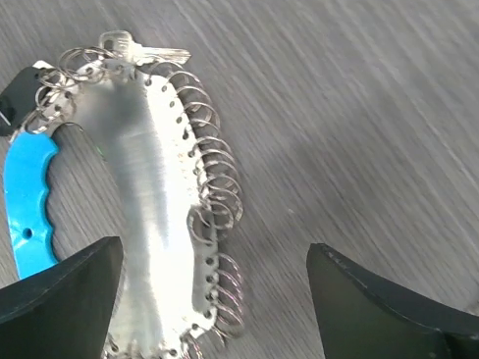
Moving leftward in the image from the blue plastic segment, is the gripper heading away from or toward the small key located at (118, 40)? Away from.
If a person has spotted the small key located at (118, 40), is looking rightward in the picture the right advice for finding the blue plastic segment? No.
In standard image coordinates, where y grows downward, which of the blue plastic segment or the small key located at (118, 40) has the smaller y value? The small key.
